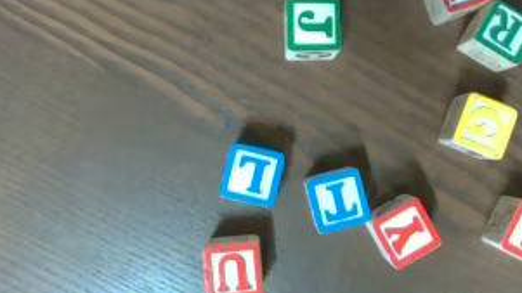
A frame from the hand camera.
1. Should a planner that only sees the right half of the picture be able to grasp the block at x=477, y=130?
Yes.
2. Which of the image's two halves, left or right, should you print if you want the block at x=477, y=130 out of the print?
Left.
